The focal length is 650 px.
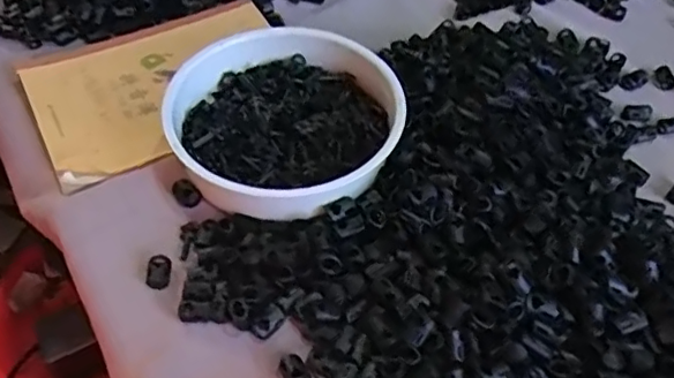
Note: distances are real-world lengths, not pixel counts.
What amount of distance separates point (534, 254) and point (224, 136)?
0.220 metres

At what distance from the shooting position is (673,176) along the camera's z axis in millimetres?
465

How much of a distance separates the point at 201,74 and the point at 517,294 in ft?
0.878

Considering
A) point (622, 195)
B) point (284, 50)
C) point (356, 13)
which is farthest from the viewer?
point (356, 13)

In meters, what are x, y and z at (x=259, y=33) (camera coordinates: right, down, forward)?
(-0.059, -0.117, 0.489)

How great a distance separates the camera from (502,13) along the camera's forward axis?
0.587 meters

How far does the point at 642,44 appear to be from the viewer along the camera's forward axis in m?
0.550

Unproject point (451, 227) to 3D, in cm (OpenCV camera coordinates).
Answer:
(7.1, 2.4, 40.1)

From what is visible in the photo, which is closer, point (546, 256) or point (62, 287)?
point (546, 256)

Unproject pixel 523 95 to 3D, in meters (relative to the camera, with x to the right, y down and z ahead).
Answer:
(0.134, -0.068, 0.467)

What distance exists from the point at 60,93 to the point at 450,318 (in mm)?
353

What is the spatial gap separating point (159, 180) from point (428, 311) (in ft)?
0.682

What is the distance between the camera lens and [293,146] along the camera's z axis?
449mm

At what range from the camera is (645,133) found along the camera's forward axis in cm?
48.8

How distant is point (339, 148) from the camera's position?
0.453 m

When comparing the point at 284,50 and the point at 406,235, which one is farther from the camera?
the point at 284,50

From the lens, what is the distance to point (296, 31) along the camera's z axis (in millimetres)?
498

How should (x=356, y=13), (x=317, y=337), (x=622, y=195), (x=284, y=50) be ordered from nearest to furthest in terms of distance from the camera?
(x=317, y=337)
(x=622, y=195)
(x=284, y=50)
(x=356, y=13)

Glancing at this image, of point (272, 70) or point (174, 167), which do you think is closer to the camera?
point (174, 167)

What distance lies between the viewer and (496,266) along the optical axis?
37.7cm

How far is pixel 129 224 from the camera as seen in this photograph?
43.6 cm

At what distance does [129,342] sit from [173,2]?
0.332 meters

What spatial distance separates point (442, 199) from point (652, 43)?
275 millimetres
